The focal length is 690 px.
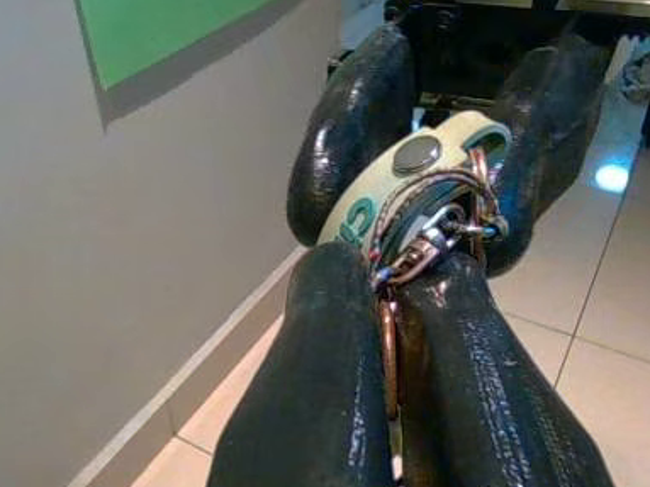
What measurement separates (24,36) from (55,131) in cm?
10.9

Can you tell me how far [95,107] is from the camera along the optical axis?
0.771 m

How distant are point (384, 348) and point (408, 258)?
12mm

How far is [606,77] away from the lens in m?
0.167

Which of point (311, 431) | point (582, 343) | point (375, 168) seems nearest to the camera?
point (311, 431)

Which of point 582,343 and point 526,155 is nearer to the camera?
point 526,155

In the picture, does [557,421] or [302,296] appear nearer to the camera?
[557,421]

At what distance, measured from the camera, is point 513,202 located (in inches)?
4.23

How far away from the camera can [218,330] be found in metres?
1.160

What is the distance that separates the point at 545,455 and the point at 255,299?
46.19 inches

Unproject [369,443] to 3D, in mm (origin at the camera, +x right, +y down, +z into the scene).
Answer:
(4, 19, 64)

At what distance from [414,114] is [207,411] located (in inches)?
40.57

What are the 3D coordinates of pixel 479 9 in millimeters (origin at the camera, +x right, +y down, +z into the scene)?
(38, -58, 169)

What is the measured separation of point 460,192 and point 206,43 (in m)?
0.863

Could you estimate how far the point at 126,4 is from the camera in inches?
29.67

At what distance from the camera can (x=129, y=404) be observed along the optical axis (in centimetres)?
100.3

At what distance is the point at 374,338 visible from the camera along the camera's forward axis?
7.9cm

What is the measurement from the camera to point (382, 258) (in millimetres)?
93

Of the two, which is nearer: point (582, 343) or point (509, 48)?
point (509, 48)

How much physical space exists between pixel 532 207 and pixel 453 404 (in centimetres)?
5.7

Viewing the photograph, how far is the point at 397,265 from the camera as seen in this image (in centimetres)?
9.1

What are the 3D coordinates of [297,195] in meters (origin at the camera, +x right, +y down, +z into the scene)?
(-0.005, -0.009, 0.135)

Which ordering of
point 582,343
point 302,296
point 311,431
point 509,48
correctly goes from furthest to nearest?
point 582,343 > point 509,48 > point 302,296 > point 311,431
